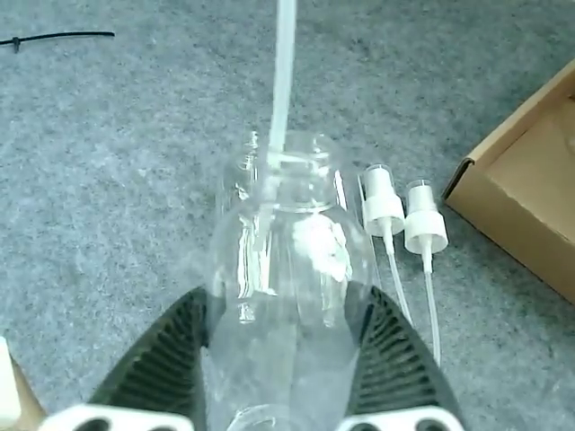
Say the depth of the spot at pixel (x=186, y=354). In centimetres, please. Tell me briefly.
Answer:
Somewhere near 9.4 cm.
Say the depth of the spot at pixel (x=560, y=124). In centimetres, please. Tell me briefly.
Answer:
Somewhere near 28.7 cm.
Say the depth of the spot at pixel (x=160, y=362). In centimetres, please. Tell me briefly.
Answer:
Somewhere near 8.8 cm.
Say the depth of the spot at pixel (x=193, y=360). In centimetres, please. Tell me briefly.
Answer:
Somewhere near 9.4 cm.
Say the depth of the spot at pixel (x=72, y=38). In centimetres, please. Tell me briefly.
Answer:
Somewhere near 32.8 cm.
